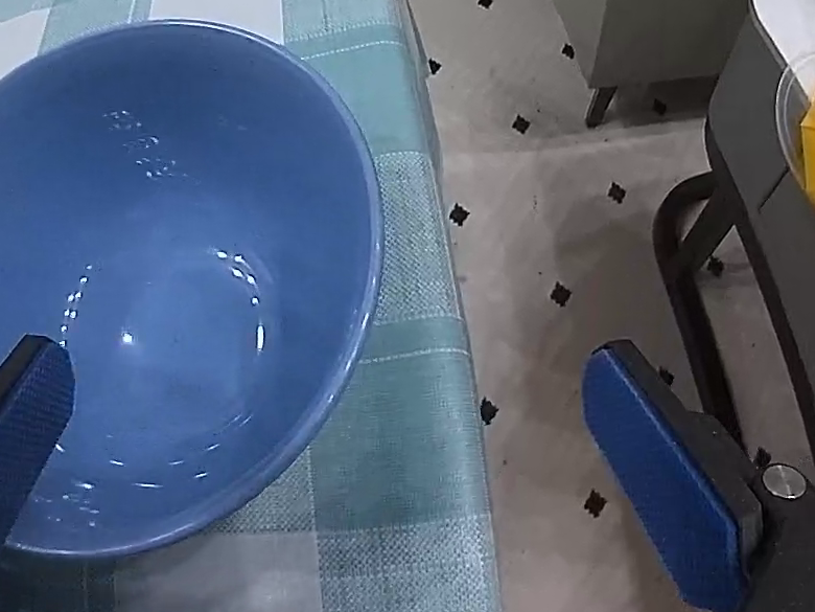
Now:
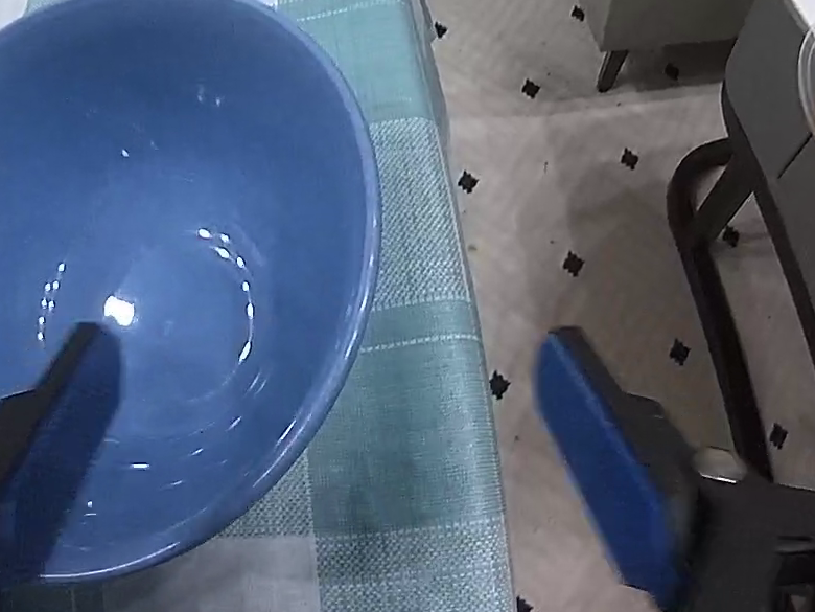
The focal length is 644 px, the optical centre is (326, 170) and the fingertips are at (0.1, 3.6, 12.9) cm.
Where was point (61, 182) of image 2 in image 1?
[79, 208]
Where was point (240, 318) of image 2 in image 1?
[249, 331]
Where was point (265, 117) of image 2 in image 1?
[274, 148]
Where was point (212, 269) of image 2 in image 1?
[224, 287]
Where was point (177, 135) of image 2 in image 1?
[188, 165]
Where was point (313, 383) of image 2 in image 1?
[316, 391]
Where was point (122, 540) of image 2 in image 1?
[129, 527]
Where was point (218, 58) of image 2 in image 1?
[228, 92]
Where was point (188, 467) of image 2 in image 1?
[197, 464]
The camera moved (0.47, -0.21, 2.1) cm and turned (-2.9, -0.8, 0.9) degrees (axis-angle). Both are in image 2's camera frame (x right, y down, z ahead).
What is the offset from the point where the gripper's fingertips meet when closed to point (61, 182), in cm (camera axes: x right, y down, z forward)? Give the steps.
Same point in image 1: (79, 208)
Lens distortion: too large to triangulate
Estimated depth ≈ 21.4 cm
Right of the camera ≈ -9.4 cm
Down from the camera ≈ 0.4 cm
Offset = (right, down, depth) - fingertips = (-9.4, 0.4, 21.4) - (0.1, 3.6, 12.9) = (-9.5, -3.2, 8.5) cm
If I closed now, would that point be between the fingertips? no
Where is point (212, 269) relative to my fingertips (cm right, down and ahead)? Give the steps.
Same point in image 1: (224, 287)
Lens distortion: small
Without the rotation = (224, 287) rotated by (2.9, 0.8, -0.9) degrees = (236, 255)
Disparity in x = 236 - 212 = 24 px
Pixels from centre = 236 - 326 = -90 px
Depth = (focal length * move right - pixels from centre * move ahead) / disparity = (644 * 0.47 - (-90) * 2.1) / 24 = (302.68 - (-189)) / 24 = 491.68 / 24 = 20.5 cm
Right of the camera = (x - centre x) * depth / focal length = (212 - 326) * 20.5 / 644 = -3.6 cm
Down from the camera = (y - centre y) * depth / focal length = (269 - 170) * 20.5 / 644 = 3.2 cm
Offset = (right, down, depth) - fingertips = (-3.6, 3.2, 20.5) - (0.1, 3.6, 12.9) = (-3.7, -0.4, 7.6) cm
If I closed now, would that point be between the fingertips? no
